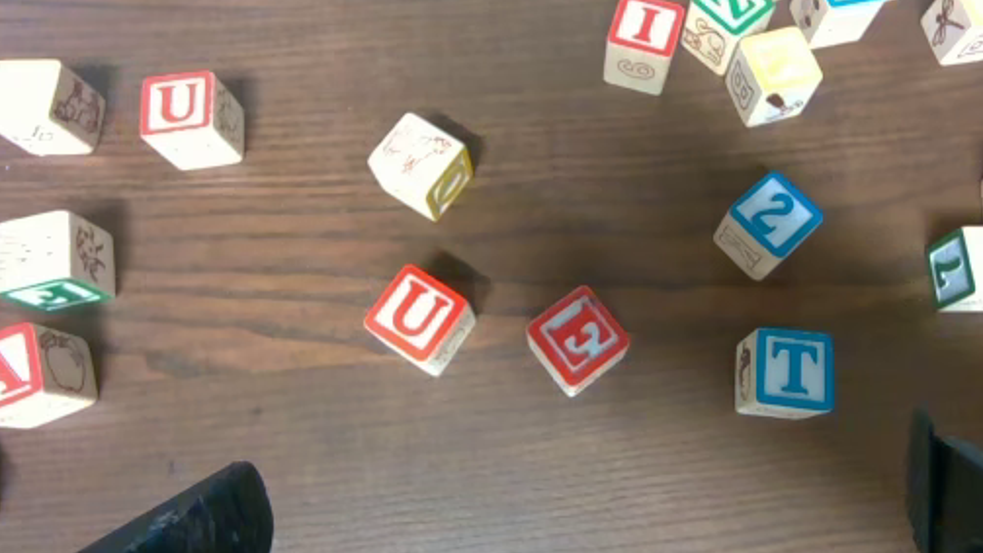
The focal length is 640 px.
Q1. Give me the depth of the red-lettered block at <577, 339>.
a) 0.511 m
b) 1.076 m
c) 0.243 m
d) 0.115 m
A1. c

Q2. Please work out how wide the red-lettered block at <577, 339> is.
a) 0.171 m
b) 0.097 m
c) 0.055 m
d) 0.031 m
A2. d

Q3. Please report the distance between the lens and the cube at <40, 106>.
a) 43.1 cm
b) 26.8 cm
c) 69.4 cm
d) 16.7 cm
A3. b

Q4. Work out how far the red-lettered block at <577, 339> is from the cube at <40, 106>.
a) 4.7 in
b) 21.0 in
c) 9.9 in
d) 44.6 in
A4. c

